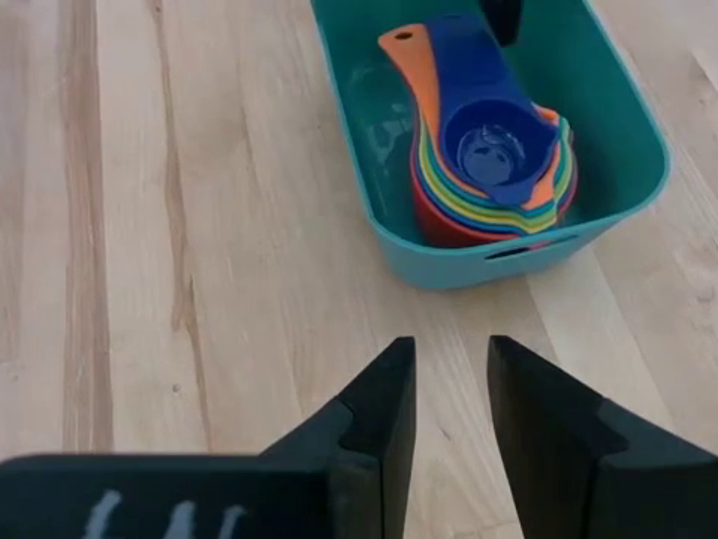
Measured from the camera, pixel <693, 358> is 9.6 in away.
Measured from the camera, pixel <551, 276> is 10.6 in away.
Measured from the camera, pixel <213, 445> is 9.7 in away.
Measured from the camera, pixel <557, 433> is 2.6 in away.
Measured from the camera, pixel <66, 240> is 11.7 in away.
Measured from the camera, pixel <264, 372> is 10.2 in away.
